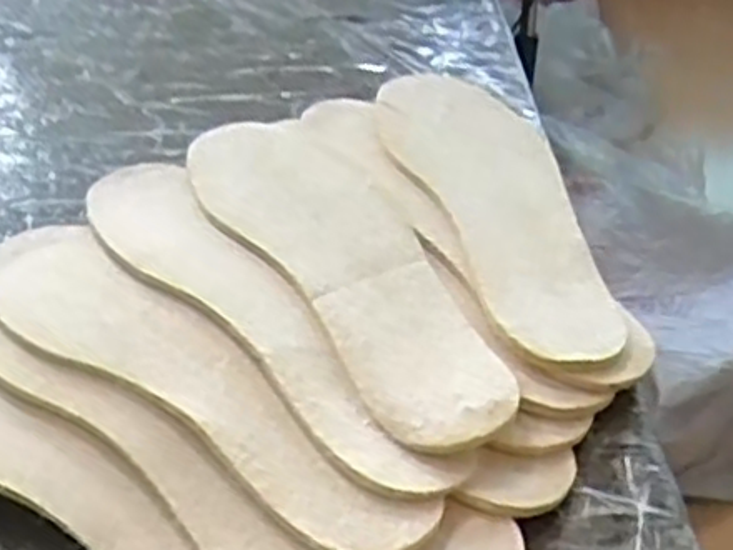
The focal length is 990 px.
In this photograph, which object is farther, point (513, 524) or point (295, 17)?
point (295, 17)

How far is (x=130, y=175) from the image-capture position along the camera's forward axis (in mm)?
562

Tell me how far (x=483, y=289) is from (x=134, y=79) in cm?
32.4

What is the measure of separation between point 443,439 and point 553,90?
1.49 meters

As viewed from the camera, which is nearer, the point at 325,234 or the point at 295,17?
the point at 325,234

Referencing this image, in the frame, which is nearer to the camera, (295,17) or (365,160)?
(365,160)

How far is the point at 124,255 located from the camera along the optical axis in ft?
1.59

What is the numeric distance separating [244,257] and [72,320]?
8.8 cm

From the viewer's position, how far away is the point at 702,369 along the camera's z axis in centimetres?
126.2

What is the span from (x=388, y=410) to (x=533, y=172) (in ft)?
0.71

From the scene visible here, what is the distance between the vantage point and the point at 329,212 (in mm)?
518

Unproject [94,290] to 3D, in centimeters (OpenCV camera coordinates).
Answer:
(-13.0, 0.8, 47.4)

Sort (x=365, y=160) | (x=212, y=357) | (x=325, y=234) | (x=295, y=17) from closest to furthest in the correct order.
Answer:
(x=212, y=357) → (x=325, y=234) → (x=365, y=160) → (x=295, y=17)

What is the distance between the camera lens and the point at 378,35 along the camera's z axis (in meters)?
0.71

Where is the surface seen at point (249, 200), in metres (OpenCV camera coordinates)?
(-0.062, -0.039, 0.526)

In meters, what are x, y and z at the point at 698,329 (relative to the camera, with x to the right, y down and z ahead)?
(0.453, 0.074, 1.358)

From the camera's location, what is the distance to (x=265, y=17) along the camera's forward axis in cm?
73.4

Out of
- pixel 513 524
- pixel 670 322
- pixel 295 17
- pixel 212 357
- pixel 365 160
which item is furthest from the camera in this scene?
pixel 670 322

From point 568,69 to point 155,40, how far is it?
124.9cm

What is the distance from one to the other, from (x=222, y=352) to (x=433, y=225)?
14.4 cm

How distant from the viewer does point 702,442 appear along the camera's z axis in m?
1.31

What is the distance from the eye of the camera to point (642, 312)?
1430 mm

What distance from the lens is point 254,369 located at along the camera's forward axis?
0.44 m
